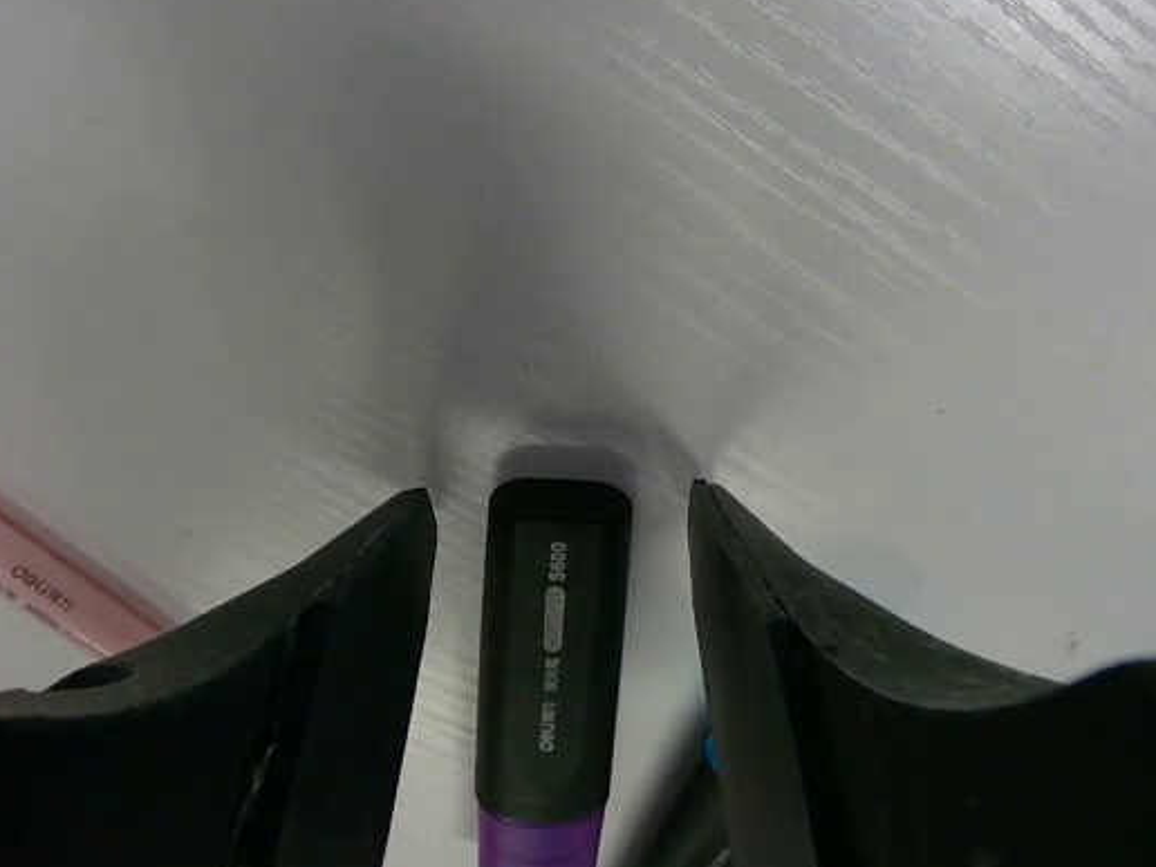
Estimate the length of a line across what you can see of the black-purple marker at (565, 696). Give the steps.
True size ≈ 2.6 cm
Endpoints: (479, 691), (618, 700)
Size in pixels = √((618 − 479)² + (700 − 691)²) = 139 px
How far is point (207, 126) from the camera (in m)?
0.120
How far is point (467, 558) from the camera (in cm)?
16.0
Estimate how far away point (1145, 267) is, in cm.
13.1
